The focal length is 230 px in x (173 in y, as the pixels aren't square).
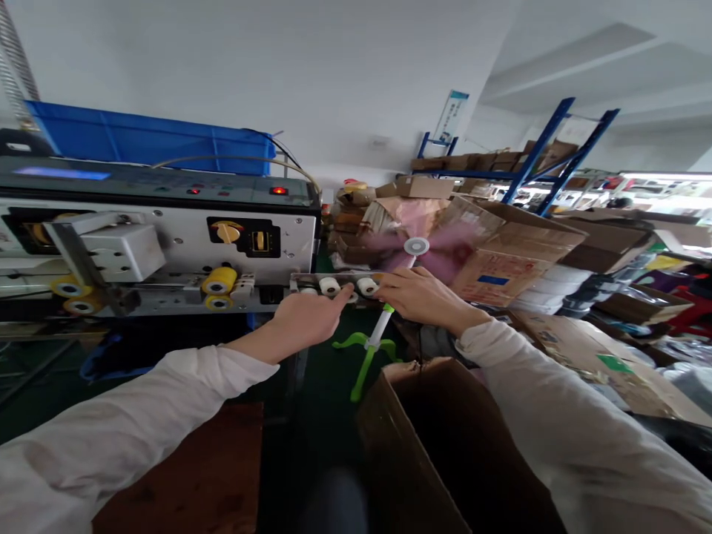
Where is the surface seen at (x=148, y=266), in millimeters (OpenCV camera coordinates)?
(-260, -1, 268)

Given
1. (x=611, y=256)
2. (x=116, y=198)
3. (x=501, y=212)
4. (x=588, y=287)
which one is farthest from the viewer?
(x=588, y=287)

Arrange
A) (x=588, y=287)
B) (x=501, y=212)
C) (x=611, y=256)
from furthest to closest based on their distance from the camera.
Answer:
(x=588, y=287)
(x=501, y=212)
(x=611, y=256)

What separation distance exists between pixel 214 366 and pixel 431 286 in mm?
278

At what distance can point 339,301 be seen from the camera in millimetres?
330

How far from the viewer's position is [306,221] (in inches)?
13.62

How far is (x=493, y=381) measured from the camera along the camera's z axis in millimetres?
276

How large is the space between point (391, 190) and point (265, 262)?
286.5 cm

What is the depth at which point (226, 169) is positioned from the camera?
44.3cm

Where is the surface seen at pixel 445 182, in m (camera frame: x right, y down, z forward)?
(0.783, -0.981, 2.143)

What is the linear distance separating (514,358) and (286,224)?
356 mm

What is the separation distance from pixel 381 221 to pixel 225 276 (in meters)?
1.998

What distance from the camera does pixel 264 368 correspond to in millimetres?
239

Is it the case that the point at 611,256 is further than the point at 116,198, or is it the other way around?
the point at 611,256

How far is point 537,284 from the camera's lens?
47.28 inches

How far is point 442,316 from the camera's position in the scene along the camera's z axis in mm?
305

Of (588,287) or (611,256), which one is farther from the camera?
(588,287)

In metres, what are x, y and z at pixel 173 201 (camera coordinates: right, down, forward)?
(-0.248, -0.117, 0.297)

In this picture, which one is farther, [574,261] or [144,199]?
[574,261]

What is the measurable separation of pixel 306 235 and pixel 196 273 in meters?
0.192

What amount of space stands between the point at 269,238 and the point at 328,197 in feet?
10.111

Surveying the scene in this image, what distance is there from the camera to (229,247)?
336mm

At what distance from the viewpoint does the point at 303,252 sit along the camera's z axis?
37.3 cm
